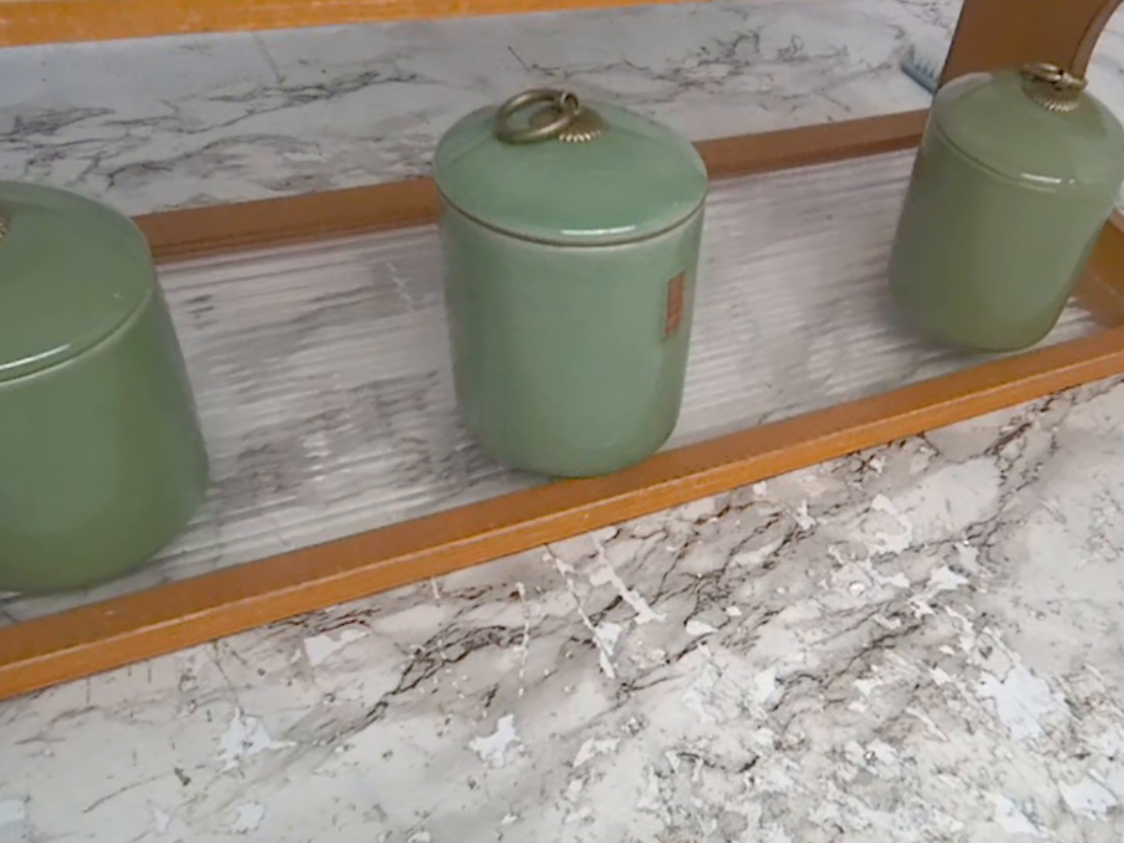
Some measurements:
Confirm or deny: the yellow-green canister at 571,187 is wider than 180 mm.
No
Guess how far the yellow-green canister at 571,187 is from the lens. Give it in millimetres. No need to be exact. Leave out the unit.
271
